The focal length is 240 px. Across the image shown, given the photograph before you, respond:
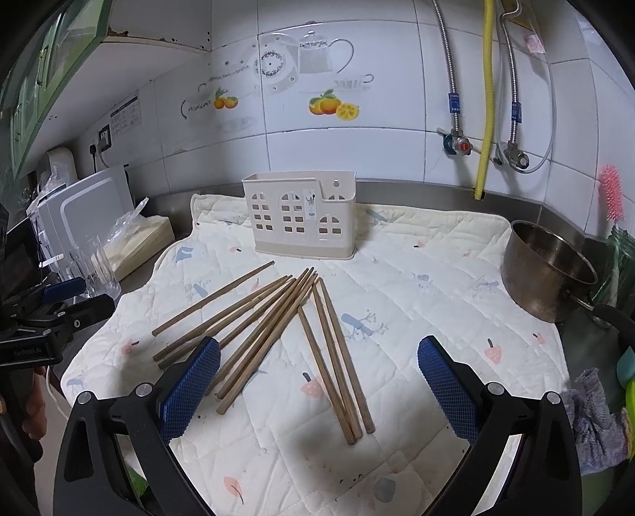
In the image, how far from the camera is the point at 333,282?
36.5 cm

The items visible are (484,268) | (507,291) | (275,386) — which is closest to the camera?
(275,386)

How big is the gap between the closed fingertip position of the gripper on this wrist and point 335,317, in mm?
176

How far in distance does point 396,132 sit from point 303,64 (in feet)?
0.778

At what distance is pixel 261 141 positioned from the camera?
472 millimetres

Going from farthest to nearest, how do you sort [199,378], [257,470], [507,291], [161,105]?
[161,105] → [507,291] → [257,470] → [199,378]

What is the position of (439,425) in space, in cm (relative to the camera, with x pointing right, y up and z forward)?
(11.1, -14.1, 16.6)

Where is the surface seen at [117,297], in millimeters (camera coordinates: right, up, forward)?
(-406, -57, 374)

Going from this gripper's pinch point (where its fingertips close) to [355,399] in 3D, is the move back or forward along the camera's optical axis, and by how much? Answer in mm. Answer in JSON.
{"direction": "forward", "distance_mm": 77}

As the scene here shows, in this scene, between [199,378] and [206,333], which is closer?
[199,378]

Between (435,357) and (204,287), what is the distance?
14.57 inches

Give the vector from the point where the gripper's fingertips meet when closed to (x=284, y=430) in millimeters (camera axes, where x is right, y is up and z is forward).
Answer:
(-30, -106, 52)

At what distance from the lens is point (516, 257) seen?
0.892 ft

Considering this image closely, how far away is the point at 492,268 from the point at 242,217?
52.4 centimetres

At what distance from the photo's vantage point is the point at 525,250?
0.247 meters

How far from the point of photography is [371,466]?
5.76 inches

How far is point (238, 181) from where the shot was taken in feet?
1.756

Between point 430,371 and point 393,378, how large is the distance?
14.4cm

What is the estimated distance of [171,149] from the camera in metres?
0.514

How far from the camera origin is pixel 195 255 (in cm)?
46.3

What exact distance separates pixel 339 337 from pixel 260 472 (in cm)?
17.2

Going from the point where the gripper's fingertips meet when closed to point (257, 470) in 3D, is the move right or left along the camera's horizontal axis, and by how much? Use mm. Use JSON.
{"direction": "left", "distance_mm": 50}

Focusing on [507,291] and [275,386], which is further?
[507,291]

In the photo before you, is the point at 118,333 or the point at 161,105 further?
the point at 161,105

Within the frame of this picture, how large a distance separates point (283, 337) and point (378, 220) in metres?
0.308

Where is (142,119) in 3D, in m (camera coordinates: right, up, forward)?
(-0.506, 0.435, 0.469)

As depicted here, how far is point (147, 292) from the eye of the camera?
0.362m
